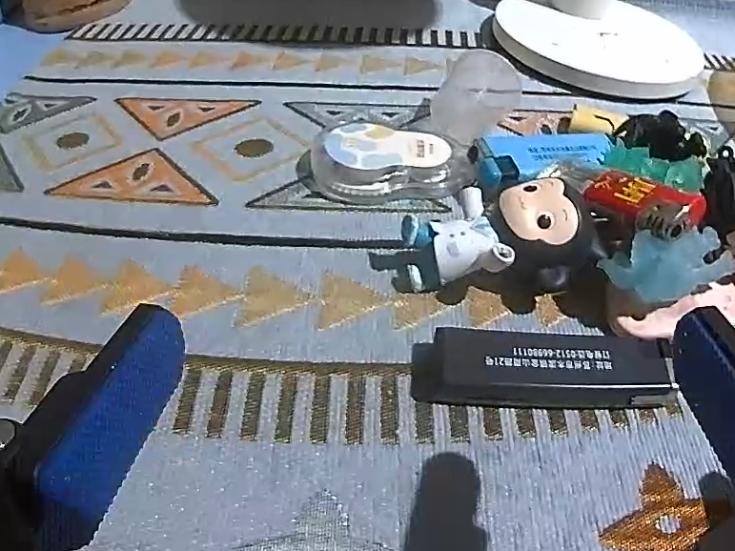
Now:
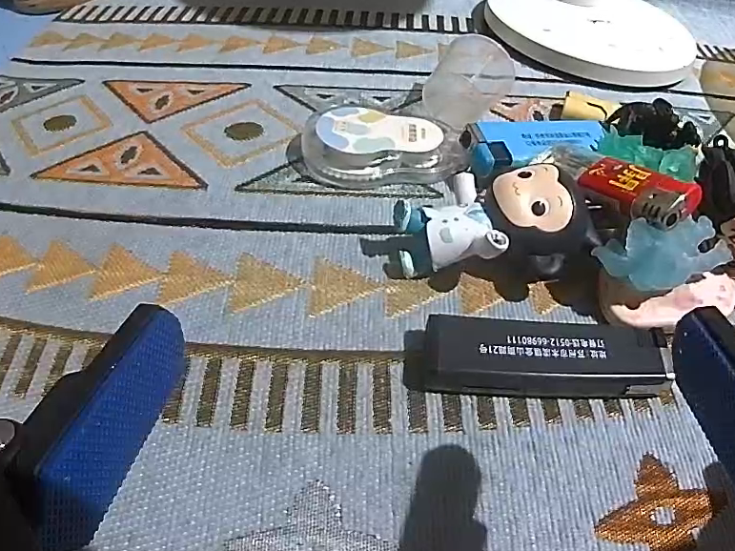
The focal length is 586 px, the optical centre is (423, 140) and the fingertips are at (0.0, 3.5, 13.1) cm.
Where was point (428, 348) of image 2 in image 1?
[435, 360]
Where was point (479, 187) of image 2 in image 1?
[485, 201]
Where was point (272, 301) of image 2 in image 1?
[281, 315]
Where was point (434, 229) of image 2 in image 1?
[441, 243]
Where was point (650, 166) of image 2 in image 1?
[655, 178]
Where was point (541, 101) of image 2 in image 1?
[549, 115]
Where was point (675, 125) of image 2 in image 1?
[682, 136]
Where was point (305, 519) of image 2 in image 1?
[312, 527]
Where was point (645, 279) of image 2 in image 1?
[651, 291]
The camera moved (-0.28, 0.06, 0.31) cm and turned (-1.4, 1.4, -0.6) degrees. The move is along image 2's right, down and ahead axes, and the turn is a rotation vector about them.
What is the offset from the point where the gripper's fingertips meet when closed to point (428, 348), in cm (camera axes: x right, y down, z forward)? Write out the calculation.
Same point in image 1: (435, 360)
Lens distortion: too large to triangulate
Depth by eye: about 16.6 cm
Right of the camera: about 0.2 cm
Down from the camera: about 6.2 cm
From the fingertips = (right, down, depth) - fingertips = (0.2, 6.2, 16.6) - (0.0, 3.5, 13.1) = (0.2, 2.7, 3.5) cm
If I closed now, would that point be between the fingertips? no
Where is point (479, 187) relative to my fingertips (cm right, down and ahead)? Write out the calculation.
Same point in image 1: (485, 201)
Lens distortion: small
With the camera's turn undone = (485, 201) rotated by (1.4, -1.4, 0.6) degrees = (470, 187)
Parallax in x = 470 - 479 = -9 px, too small to triangulate
Depth by eye: about 23.7 cm
Right of the camera = (x - centre x) * depth / focal length = (479 - 423) * 23.7 / 586 = 2.3 cm
Down from the camera = (y - centre y) * depth / focal length = (187 - 140) * 23.7 / 586 = 1.9 cm
From the fingertips = (right, down, depth) - fingertips = (2.3, 1.9, 23.7) - (0.0, 3.5, 13.1) = (2.3, -1.6, 10.6) cm
If I closed now, would that point be between the fingertips? no
